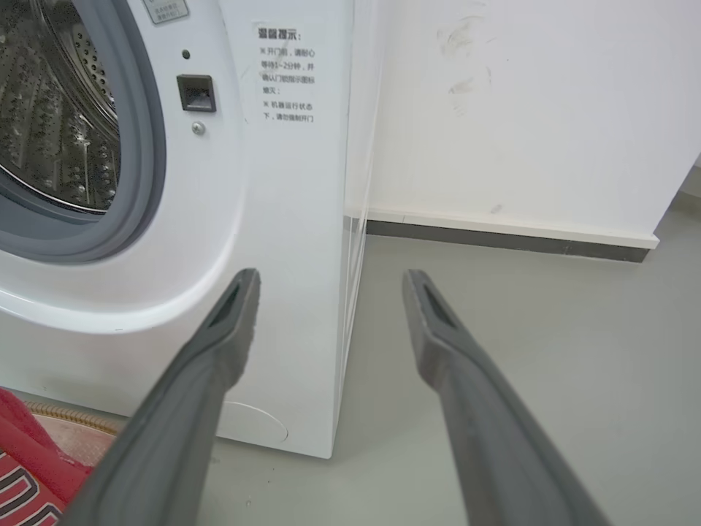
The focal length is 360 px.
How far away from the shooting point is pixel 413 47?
0.700 metres

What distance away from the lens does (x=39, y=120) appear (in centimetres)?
51.4

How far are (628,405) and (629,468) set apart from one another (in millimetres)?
115

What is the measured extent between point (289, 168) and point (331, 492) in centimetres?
44.4

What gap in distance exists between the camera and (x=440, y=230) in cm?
94.8

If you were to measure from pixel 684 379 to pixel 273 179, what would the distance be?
0.798 m

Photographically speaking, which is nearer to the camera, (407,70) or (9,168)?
(9,168)

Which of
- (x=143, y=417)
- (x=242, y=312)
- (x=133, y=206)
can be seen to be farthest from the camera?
(x=133, y=206)

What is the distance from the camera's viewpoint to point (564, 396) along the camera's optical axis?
0.612 m

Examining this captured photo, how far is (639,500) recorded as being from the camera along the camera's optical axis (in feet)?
1.593

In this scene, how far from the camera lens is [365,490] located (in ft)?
1.577

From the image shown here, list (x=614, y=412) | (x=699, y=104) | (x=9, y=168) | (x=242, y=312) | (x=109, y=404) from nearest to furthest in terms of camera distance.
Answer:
(x=242, y=312) < (x=9, y=168) < (x=109, y=404) < (x=614, y=412) < (x=699, y=104)

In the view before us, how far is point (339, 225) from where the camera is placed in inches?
9.82

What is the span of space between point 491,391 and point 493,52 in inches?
30.98

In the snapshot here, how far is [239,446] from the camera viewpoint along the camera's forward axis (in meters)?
0.512

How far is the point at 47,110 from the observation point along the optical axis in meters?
0.528

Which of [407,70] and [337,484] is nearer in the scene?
[337,484]

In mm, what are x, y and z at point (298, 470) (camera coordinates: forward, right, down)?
(494, -73, 287)

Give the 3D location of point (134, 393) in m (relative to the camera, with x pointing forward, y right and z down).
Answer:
(0.446, -0.280, 0.170)

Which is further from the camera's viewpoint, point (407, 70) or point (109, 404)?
point (407, 70)

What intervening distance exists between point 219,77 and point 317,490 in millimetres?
495

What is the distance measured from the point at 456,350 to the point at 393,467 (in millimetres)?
501

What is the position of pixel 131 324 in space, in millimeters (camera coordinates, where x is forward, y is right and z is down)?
(359, -229, 64)
